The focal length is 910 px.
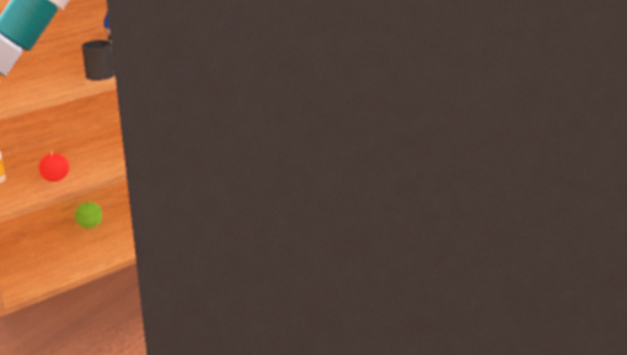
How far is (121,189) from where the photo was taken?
2491 millimetres

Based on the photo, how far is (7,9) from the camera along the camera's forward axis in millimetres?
955

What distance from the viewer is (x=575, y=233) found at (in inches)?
21.11

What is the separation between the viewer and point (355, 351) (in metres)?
0.680
